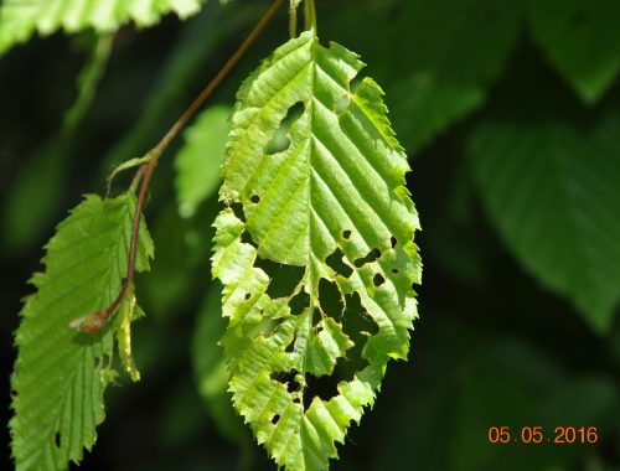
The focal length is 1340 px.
What distance is the small green leaf at (201,159) from the camera at?
Answer: Approximately 10.7 inches
